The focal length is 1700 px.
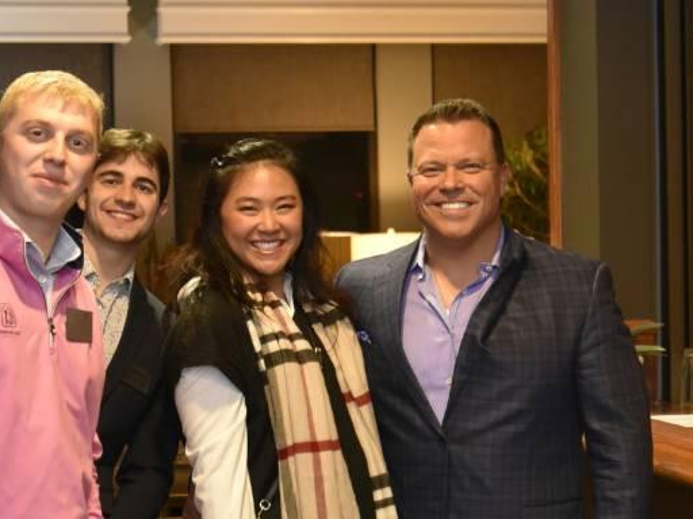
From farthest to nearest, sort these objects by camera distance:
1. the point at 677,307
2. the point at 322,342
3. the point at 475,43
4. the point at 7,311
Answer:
1. the point at 475,43
2. the point at 677,307
3. the point at 322,342
4. the point at 7,311

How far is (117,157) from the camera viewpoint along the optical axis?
3.64 meters

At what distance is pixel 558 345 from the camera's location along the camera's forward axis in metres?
2.90

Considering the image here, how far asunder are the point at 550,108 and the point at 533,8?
159 inches

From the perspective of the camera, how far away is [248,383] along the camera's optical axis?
9.39 ft

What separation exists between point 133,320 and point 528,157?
659 centimetres

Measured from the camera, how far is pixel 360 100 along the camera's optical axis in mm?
10914

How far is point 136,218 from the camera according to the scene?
360 centimetres

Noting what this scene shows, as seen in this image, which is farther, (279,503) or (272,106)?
(272,106)

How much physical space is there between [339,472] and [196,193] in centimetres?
59

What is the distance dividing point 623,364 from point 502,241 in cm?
30

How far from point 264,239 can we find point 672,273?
2.62 m

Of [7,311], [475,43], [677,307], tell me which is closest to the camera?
[7,311]

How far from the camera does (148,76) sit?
10539 millimetres

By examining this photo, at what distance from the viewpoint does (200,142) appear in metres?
10.8

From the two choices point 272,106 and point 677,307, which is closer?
point 677,307

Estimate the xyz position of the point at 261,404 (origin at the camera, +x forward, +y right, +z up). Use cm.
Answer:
(287, -14, -25)

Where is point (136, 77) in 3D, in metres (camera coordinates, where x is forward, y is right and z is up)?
(10.51, -1.30, 1.13)

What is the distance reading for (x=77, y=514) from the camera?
100 inches

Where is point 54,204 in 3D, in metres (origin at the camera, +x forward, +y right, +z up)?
(2.55, -0.44, 0.08)

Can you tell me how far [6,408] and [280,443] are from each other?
1.84 feet

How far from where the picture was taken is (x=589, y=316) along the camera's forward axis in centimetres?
292

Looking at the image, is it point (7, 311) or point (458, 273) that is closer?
point (7, 311)
